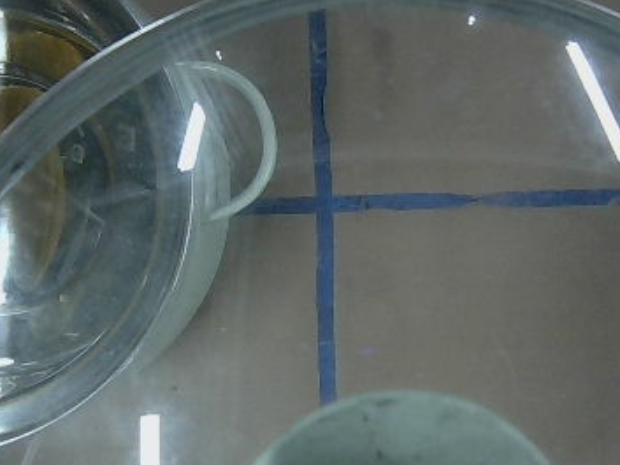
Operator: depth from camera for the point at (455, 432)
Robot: about 15 cm
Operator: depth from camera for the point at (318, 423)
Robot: about 15 cm
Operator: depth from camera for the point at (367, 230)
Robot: about 49 cm
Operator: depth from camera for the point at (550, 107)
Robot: about 48 cm
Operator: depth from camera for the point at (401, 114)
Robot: about 49 cm
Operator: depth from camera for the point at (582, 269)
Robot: about 49 cm
